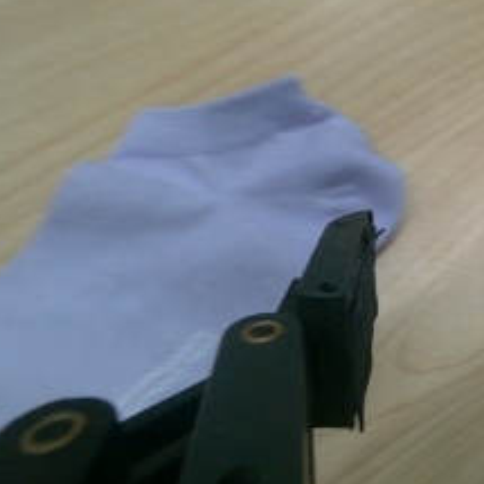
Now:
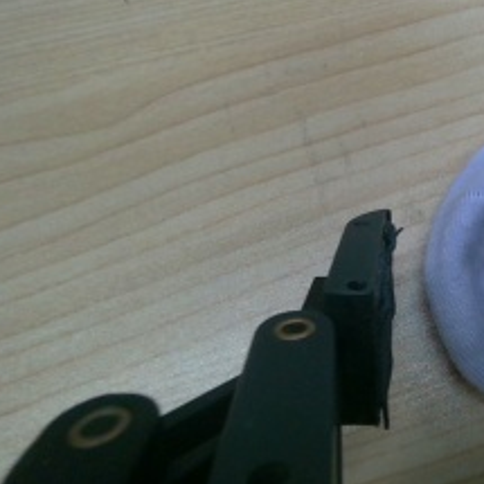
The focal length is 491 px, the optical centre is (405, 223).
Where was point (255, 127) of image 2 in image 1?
out of view
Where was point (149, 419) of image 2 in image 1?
on the gripper
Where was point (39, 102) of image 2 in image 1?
out of view
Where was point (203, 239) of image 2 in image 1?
out of view
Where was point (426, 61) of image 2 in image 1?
out of view
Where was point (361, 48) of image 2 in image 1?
out of view
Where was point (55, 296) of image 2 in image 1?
out of view
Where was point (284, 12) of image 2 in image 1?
out of view
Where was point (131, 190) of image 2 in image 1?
out of view
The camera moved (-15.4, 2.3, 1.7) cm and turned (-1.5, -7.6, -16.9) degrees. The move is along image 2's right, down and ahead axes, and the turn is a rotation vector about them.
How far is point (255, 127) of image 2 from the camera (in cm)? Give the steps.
In image 1: out of view, so can't triangulate
Estimated depth ≈ 13.6 cm
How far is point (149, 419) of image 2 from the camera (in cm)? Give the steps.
In image 1: it moves with the camera, so can't triangulate
Estimated depth ≈ 5.8 cm
